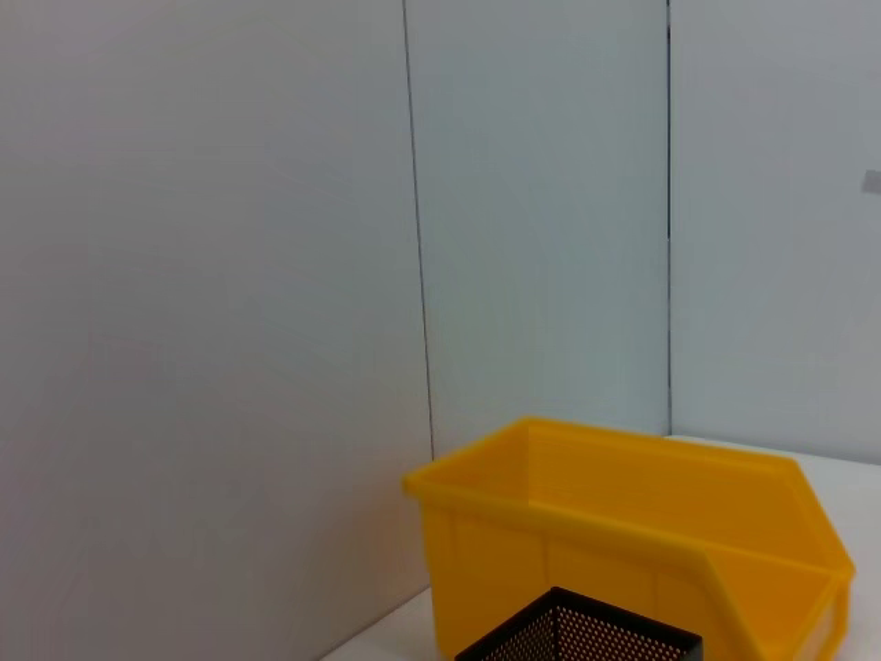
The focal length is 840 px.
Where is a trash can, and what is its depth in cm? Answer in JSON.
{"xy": [620, 539], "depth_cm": 40.9}
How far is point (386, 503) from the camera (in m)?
0.56
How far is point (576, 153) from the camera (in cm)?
71.8
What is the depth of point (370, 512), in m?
0.55
